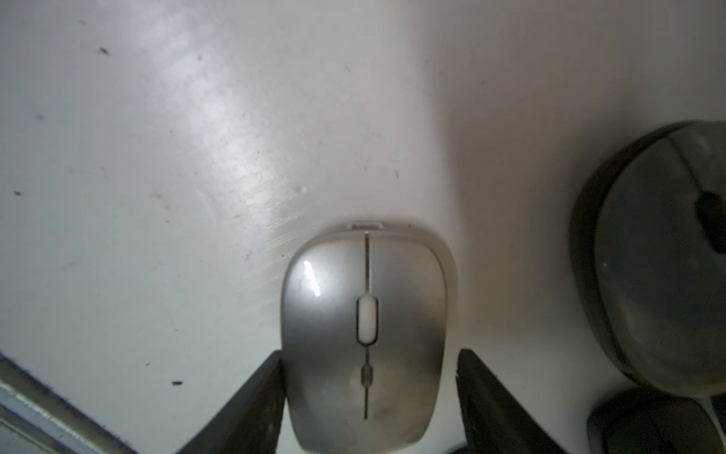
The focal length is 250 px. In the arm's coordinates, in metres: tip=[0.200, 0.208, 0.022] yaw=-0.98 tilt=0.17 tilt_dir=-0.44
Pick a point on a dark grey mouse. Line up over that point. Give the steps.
Dark grey mouse: pixel (660, 255)
Spot straight below the gripper: (368, 368)
Error right in the image ≈ 0.094 m
Error up in the image ≈ 0.043 m
Image right, in the arm's axes = (cos(yaw), sin(yaw)) = (cos(-0.98), sin(-0.98)) = (0.557, -0.830)
Image up, in the arm's axes = (-sin(yaw), cos(yaw)) = (0.830, 0.557)
Move = error right × image right + error up × image up = 0.094 × (0.557, -0.830) + 0.043 × (0.830, 0.557) = (0.088, -0.054) m
Target = tip + move = (0.200, 0.208) + (0.088, -0.054) = (0.288, 0.154) m
Distance to move = √(0.088² + (-0.054)²) = 0.103 m
Lined up before the move (within 0.02 m)? 0.103 ≥ 0.02, so no
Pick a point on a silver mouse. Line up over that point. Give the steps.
Silver mouse: pixel (363, 314)
Spot straight below the gripper: (368, 368)
Error right in the image ≈ -0.003 m
Error up in the image ≈ 0.028 m
Image right, in the arm's axes = (cos(yaw), sin(yaw)) = (cos(-0.98), sin(-0.98)) = (0.557, -0.830)
Image up, in the arm's axes = (-sin(yaw), cos(yaw)) = (0.830, 0.557)
Move = error right × image right + error up × image up = -0.003 × (0.557, -0.830) + 0.028 × (0.830, 0.557) = (0.022, 0.018) m
Target = tip + move = (0.200, 0.208) + (0.022, 0.018) = (0.222, 0.226) m
Distance to move = √(0.022² + 0.018²) = 0.028 m
Lined up before the move (within 0.02 m)? 0.028 ≥ 0.02, so no
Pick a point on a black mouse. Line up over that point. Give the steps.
Black mouse: pixel (649, 425)
Spot straight below the gripper: (368, 368)
Error right in the image ≈ 0.145 m
Error up in the image ≈ -0.055 m
Image right, in the arm's axes = (cos(yaw), sin(yaw)) = (cos(-0.98), sin(-0.98)) = (0.557, -0.830)
Image up, in the arm's axes = (-sin(yaw), cos(yaw)) = (0.830, 0.557)
Move = error right × image right + error up × image up = 0.145 × (0.557, -0.830) + (-0.055) × (0.830, 0.557) = (0.035, -0.151) m
Target = tip + move = (0.200, 0.208) + (0.035, -0.151) = (0.235, 0.057) m
Distance to move = √(0.035² + (-0.151)²) = 0.155 m
Lined up before the move (within 0.02 m)? 0.155 ≥ 0.02, so no
